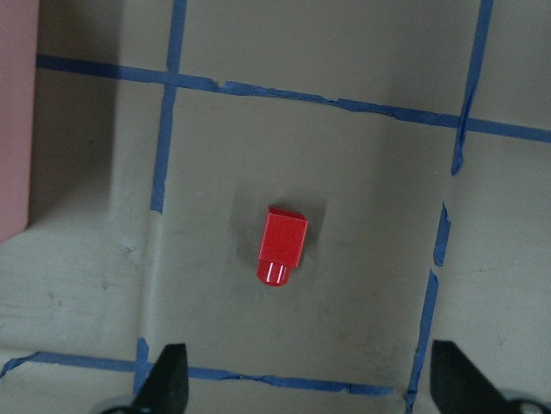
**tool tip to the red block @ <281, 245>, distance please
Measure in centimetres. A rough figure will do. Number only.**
14

